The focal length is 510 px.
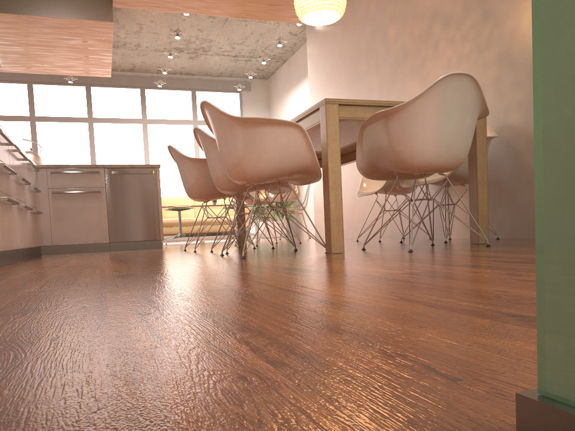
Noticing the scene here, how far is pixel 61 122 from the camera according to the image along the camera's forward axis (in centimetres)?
998

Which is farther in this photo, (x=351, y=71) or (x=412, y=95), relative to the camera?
(x=351, y=71)

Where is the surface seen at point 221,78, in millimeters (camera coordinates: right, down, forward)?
(-1380, -2859, 11086)

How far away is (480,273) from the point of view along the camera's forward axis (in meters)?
1.35

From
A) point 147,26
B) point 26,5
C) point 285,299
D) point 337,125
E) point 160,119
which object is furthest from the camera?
point 160,119

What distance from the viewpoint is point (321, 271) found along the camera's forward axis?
5.45 ft

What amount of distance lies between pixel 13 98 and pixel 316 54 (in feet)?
19.9

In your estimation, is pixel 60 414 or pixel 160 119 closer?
pixel 60 414

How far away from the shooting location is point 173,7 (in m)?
6.26

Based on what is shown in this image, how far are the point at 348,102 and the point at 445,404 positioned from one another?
2.52m

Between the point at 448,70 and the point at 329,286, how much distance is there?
3795 mm

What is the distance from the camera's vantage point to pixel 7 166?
3.22 meters

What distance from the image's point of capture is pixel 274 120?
2.70m

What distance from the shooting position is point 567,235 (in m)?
0.30

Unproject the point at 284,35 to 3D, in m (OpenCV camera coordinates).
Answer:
(-0.06, -3.00, 8.97)

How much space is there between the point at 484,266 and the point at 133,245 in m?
4.46

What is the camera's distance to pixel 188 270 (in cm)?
197

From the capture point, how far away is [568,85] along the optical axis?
30 cm

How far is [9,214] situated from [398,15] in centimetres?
395

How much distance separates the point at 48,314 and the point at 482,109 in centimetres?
245

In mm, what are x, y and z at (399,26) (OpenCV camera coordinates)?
(1095, -1828, 5210)

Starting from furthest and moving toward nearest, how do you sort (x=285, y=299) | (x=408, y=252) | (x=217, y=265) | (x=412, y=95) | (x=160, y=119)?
(x=160, y=119) → (x=412, y=95) → (x=408, y=252) → (x=217, y=265) → (x=285, y=299)

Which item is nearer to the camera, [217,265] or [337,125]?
[217,265]
